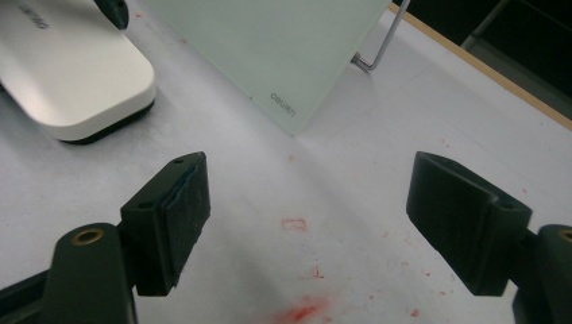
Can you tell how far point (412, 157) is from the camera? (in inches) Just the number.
8.8
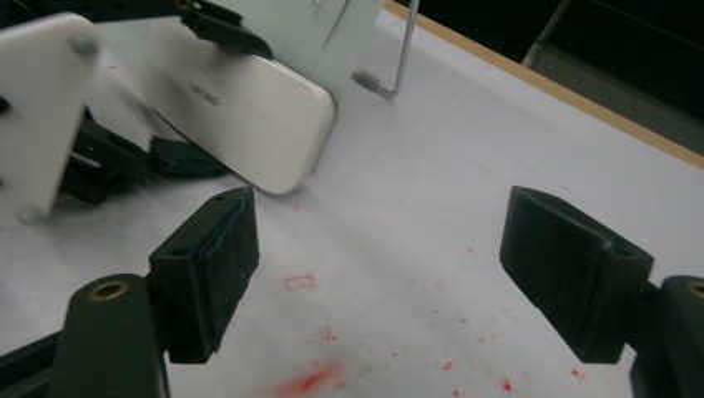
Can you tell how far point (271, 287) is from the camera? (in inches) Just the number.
6.4
